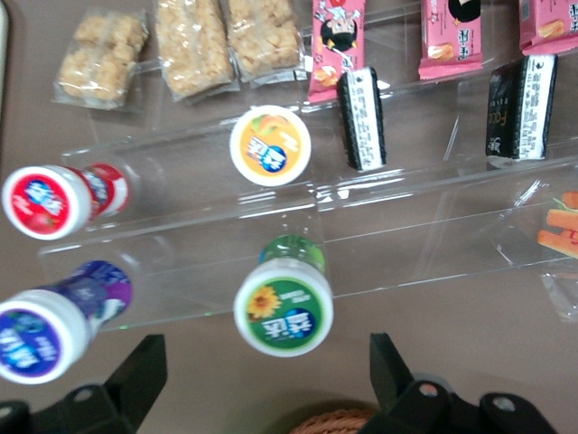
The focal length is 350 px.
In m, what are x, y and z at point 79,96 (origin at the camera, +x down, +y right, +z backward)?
(-0.122, -0.214, -0.346)

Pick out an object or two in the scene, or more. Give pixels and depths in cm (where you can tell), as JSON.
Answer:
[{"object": "clear acrylic stepped rack", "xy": [379, 212]}, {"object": "red-bodied canister", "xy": [54, 200], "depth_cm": 25.0}, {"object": "blue-bodied canister", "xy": [41, 330], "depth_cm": 20.1}]

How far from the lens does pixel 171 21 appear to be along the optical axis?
1.160ft

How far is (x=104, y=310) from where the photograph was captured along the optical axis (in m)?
0.244

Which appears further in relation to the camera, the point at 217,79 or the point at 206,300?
the point at 217,79

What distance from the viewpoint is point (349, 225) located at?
0.416 meters

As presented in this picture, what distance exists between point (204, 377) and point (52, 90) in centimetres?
40.2

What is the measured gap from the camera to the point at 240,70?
337mm

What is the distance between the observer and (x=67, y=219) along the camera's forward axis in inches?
9.94

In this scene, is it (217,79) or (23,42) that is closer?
(217,79)

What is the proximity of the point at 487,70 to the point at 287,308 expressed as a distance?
0.350 m

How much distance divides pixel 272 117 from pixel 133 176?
255 mm

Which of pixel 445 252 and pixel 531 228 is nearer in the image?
pixel 531 228

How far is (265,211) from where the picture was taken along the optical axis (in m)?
0.269

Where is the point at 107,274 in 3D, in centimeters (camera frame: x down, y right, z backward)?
(4.3, -14.1, -26.3)

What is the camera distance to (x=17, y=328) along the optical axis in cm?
20.1

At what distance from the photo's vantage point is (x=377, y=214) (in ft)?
1.354

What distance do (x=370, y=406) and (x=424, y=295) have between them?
17.2 centimetres
